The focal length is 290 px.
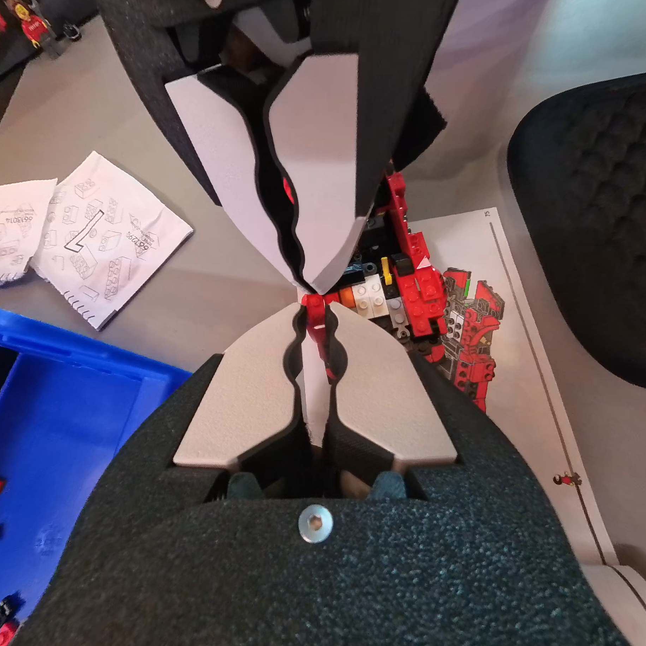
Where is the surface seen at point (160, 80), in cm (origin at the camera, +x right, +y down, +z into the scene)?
(-4.9, -7.3, 8.5)

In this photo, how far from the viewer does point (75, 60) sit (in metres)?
0.286

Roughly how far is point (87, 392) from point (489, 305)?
0.245 m

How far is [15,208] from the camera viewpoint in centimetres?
22.0

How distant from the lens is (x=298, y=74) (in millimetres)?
71

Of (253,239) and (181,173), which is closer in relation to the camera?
(253,239)

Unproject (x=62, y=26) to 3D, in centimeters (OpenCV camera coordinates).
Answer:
(-27.1, -30.8, 29.2)

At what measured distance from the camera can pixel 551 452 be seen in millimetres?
136

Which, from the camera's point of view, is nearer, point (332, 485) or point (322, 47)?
point (322, 47)

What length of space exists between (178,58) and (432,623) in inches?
5.26

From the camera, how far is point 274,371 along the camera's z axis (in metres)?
0.088

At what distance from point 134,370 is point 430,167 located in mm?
208

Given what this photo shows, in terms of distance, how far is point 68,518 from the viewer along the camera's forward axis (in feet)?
0.500

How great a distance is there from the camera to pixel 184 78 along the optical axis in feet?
0.269

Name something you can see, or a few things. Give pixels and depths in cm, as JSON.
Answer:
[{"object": "minifigure", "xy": [32, 22], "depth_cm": 26.8}, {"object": "black chair", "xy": [601, 224], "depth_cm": 14.8}, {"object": "blue bin", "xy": [68, 390], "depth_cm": 17.6}, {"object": "open instruction booklet", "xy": [510, 265], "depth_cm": 16.6}]

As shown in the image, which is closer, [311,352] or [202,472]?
[202,472]

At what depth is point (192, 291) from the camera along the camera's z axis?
0.189 m

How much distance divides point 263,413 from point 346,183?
0.233ft
